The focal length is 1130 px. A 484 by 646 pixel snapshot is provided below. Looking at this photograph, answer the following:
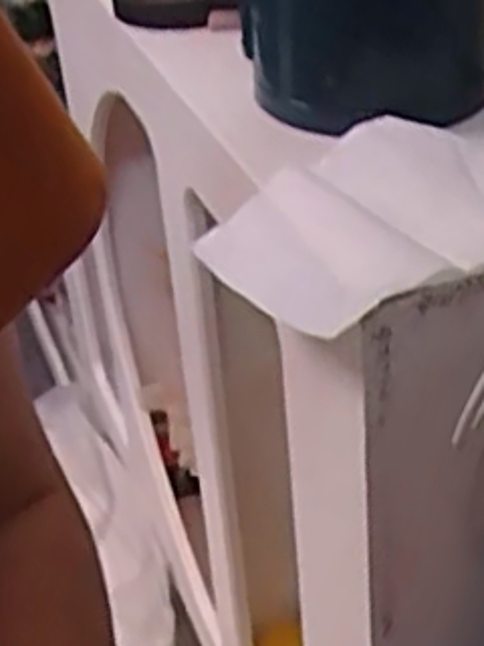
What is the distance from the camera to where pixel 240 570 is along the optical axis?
1028 millimetres

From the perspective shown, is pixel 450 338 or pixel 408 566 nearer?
pixel 450 338

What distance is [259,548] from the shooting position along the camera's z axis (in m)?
1.00

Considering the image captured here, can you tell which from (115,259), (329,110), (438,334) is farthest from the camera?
(115,259)

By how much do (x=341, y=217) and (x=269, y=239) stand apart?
0.122 feet

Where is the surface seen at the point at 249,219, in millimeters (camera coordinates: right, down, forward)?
(4, -53, 568)

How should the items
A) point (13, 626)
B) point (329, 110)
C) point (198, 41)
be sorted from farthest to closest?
1. point (198, 41)
2. point (329, 110)
3. point (13, 626)

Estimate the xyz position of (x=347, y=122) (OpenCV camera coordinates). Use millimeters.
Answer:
(59, -111, 618)

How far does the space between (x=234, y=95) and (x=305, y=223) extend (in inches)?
6.42

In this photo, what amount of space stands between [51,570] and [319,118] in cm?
34.3

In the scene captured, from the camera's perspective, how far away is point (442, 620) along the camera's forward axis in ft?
2.11

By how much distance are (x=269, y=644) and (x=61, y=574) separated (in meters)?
0.69

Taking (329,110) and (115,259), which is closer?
(329,110)

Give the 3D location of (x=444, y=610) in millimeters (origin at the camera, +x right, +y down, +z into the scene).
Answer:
(116, 164, 642)

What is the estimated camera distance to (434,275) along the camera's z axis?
483 millimetres

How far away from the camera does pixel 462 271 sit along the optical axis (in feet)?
1.60

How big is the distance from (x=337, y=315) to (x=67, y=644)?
18.0cm

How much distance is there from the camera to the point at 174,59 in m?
0.71

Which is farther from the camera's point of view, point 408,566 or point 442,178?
point 408,566

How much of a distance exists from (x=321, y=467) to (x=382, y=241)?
31.7 centimetres

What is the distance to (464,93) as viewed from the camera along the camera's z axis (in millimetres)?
638

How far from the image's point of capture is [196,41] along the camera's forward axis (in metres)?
0.70

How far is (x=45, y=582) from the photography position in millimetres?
363
